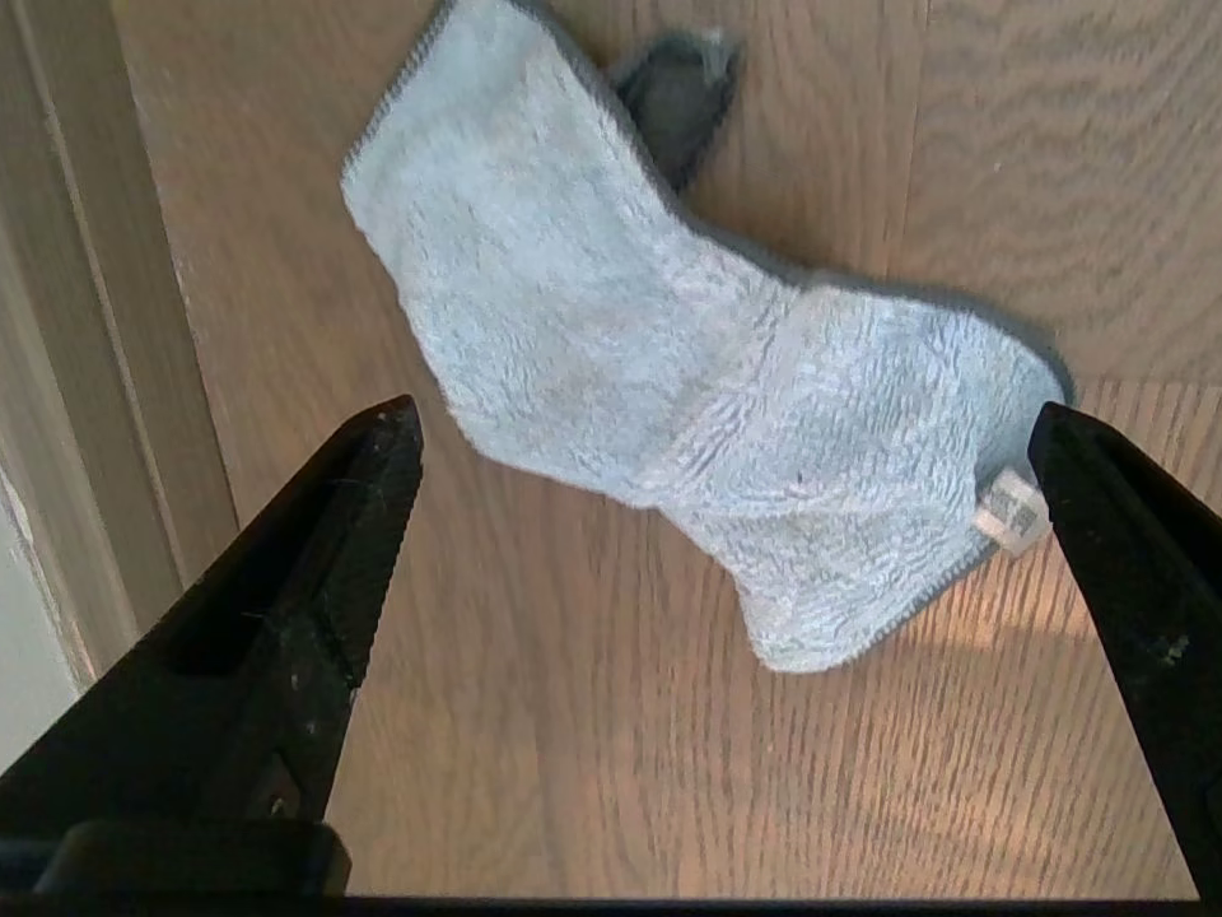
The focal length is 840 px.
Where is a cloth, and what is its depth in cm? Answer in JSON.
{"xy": [658, 320], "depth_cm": 22.4}
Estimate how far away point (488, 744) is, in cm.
35.2
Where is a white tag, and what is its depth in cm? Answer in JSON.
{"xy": [1015, 510], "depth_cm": 24.7}
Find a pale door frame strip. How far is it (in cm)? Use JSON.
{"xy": [61, 320], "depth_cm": 24.5}
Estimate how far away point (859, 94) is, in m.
0.22
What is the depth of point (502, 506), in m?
0.30
